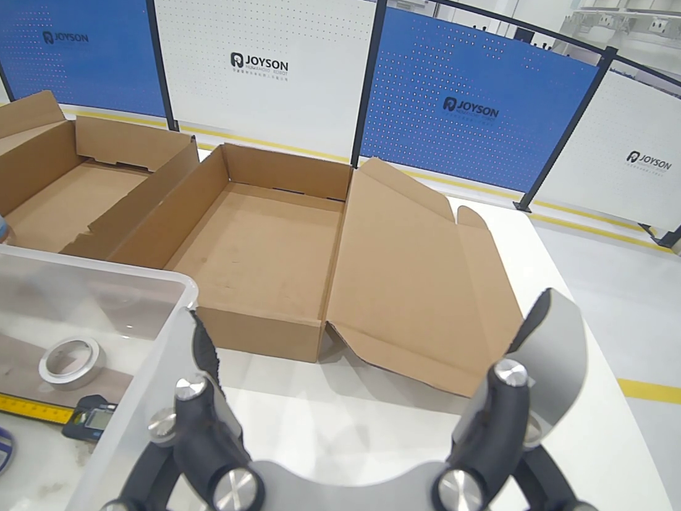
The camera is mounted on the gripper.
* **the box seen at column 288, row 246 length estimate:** 0.484 m.
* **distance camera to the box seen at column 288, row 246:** 0.417 m.
